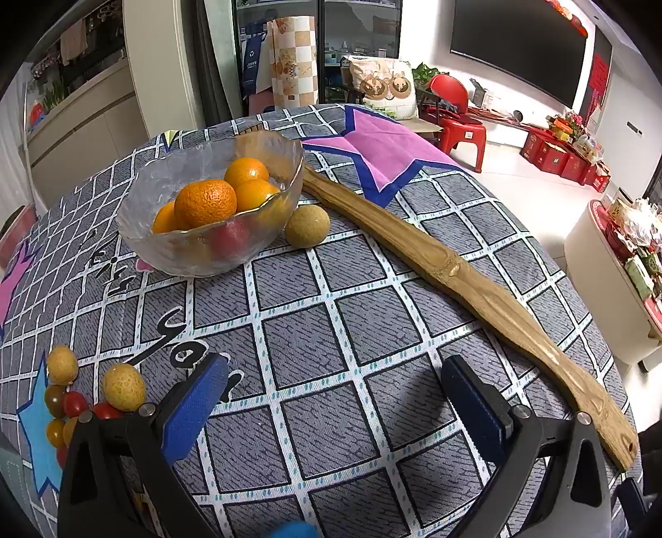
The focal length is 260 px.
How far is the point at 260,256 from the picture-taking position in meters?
0.155

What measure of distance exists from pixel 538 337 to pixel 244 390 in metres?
0.161

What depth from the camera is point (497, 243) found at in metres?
0.157

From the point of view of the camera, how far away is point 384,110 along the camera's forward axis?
105.5 centimetres

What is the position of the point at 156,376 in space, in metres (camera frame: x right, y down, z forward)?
(-0.095, 0.051, 0.107)

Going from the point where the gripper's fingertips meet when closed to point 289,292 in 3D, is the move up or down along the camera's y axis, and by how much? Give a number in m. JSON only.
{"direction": "up", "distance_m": 0.029}

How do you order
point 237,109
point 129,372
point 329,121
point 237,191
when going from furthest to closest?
point 237,109, point 329,121, point 237,191, point 129,372

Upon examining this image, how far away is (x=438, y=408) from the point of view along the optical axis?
0.331ft

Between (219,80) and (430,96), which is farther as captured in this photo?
(430,96)

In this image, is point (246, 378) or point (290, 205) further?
point (290, 205)

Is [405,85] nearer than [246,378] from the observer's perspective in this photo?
No

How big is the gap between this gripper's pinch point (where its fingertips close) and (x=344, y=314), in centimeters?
1.9

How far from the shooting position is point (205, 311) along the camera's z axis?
13.2 centimetres

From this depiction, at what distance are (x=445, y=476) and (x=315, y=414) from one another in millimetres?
67

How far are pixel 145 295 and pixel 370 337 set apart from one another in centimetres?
14.5

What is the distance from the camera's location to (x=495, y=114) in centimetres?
141.6

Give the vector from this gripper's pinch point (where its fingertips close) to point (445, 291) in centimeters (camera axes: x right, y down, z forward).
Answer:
(6.4, -3.0, 0.5)

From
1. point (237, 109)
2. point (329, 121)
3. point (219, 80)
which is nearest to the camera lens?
point (329, 121)

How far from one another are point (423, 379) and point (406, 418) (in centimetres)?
2.0

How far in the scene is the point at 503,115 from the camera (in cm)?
145.4

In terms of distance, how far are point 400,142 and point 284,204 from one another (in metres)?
0.185

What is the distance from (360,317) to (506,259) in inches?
4.50

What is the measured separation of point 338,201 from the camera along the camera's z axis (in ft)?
0.577

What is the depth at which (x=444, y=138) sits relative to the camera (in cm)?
115.7

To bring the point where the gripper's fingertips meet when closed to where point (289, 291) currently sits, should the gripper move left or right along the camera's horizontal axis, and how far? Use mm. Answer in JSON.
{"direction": "left", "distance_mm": 24}

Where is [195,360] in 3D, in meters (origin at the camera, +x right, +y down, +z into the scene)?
(-0.071, 0.041, 0.114)

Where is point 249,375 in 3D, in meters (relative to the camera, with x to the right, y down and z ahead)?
(-0.040, 0.045, 0.112)
